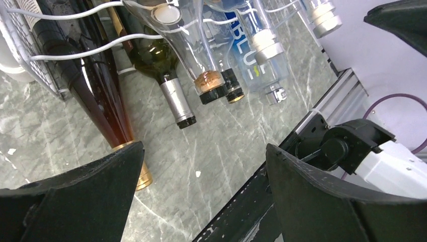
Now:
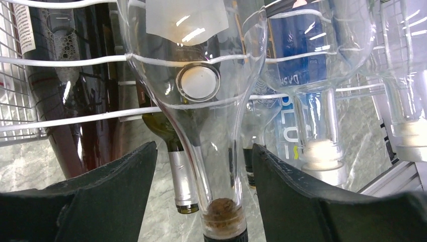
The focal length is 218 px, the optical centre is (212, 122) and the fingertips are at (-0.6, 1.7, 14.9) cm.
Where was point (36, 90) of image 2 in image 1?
[52, 55]
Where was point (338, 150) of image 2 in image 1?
[272, 33]
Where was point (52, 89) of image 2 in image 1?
[65, 53]
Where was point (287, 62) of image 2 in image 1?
out of view
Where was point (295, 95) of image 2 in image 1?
[236, 10]
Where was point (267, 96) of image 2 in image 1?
[219, 22]
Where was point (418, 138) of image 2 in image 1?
[321, 18]
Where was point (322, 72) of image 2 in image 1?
out of view
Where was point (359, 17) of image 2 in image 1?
out of view
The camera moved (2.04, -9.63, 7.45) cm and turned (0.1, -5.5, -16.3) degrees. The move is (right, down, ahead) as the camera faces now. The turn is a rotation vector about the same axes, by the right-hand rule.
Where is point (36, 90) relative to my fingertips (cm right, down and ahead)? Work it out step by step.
Same point in image 1: (52, 55)
Lens distortion: small
Corrected for the turn = (52, 55) rotated by (-0.1, 5.5, 16.3) degrees = (105, 22)
Shift in x = 105 − 36 = 69 px
Pixels from centre = 105 − 212 = -107 px
Depth = (focal length × move right − pixels from centre × move ahead) ÷ shift = (218 × 2.04 − (-107) × 7.45) ÷ 69 = (444.72 − (-797.15)) ÷ 69 = 1241.87 ÷ 69 = 18.0 cm
Right of the camera ≈ -14.8 cm
Down from the camera ≈ -2.7 cm
Offset = (right, down, depth) − fingertips = (-14.8, -2.7, 18.0) − (-0.6, 1.7, 14.9) = (-14.2, -4.4, 3.1) cm
Would the fingertips close on that exact spot? no
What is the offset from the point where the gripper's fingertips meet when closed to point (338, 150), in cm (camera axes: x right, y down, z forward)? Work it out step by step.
Same point in image 1: (272, 33)
Lens distortion: small
Corrected for the turn = (272, 33) rotated by (-0.1, 5.5, 16.3) degrees = (319, 54)
Shift in y = 54 − 150 = -96 px
Pixels from centre = 54 − 122 = -68 px
Depth = (focal length × move down − pixels from centre × move ahead) ÷ shift = (218 × (-9.63) − (-68) × 7.45) ÷ (-96) = (-2099.34 − (-506.6)) ÷ (-96) = -1592.74 ÷ (-96) = 16.6 cm
Right of the camera = (x − centre x) × depth ÷ focal length = (338 − 212) × 16.6 ÷ 218 = 9.6 cm
Down from the camera = (y − centre y) × depth ÷ focal length = (150 − 122) × 16.6 ÷ 218 = 2.1 cm
Offset = (right, down, depth) − fingertips = (9.6, 2.1, 16.6) − (-0.6, 1.7, 14.9) = (10.2, 0.4, 1.7) cm
Would the fingertips close on that exact spot? no
